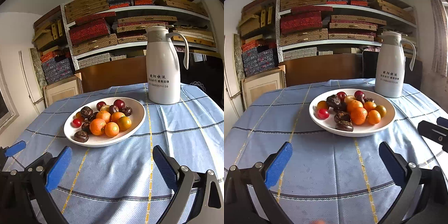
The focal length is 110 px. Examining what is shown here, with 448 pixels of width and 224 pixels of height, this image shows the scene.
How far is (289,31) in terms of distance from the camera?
2.516 feet

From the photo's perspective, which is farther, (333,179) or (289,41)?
(289,41)

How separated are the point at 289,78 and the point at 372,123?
1.079 metres

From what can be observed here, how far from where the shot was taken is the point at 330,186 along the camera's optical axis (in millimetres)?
146

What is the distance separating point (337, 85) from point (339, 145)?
391 mm

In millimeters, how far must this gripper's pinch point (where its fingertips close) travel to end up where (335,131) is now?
83

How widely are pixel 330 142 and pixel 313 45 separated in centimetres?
115.6

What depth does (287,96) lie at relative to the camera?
0.469m

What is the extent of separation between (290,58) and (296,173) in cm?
119.8

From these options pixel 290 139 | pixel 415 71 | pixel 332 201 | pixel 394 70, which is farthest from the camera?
pixel 415 71

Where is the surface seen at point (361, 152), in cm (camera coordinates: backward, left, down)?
(-20.6, -5.4, 8.3)

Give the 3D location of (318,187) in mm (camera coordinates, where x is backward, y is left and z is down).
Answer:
(-143, 29, 128)

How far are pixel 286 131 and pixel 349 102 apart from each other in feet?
0.640

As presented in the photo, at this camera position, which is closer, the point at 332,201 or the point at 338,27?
the point at 332,201

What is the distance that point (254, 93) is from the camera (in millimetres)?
976

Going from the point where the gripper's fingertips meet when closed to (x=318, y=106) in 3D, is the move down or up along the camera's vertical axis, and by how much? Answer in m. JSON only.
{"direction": "up", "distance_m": 0.052}

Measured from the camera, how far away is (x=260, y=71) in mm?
1023

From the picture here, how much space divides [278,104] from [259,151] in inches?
9.63

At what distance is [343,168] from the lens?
177mm

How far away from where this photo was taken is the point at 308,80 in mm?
1098

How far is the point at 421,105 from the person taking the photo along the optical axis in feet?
1.145

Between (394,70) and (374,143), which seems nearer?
(374,143)

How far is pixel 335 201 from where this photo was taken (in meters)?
0.123

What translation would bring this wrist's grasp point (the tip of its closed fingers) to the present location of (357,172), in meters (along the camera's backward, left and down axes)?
(-0.037, -0.040, 0.073)

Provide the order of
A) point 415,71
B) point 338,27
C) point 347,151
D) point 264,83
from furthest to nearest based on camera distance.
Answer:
point 415,71, point 264,83, point 338,27, point 347,151

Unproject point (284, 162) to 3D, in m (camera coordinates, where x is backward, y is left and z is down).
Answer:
(-0.086, 0.050, 0.049)

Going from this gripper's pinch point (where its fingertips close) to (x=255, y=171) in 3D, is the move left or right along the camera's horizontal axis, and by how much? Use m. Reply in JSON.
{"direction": "left", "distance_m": 0.058}
